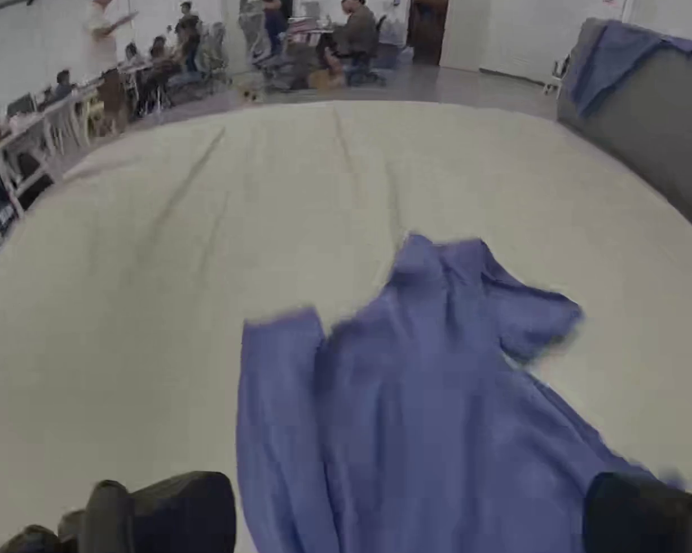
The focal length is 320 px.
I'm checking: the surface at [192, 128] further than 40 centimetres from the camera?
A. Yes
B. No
A
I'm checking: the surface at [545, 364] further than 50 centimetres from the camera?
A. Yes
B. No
B
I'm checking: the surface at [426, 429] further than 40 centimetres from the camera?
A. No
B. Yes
A
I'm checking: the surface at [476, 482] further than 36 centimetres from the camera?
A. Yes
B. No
B
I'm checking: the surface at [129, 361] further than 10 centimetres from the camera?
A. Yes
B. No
A
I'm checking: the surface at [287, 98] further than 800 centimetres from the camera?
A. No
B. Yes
A
